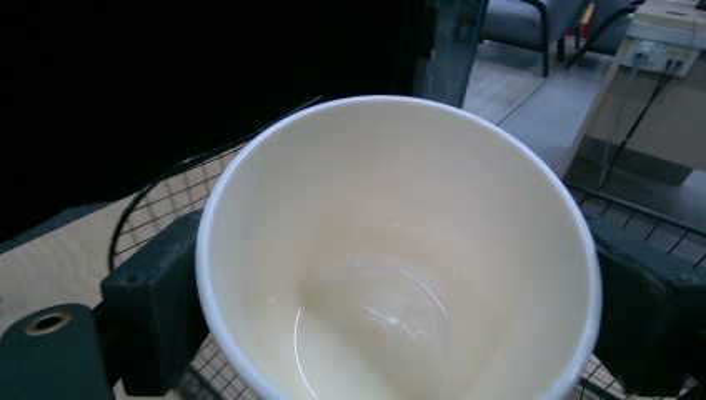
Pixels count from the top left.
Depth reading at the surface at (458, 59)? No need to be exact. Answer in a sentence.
I'd say 1.8 m.

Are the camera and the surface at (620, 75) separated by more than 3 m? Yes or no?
No

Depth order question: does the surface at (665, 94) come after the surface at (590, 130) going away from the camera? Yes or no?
No

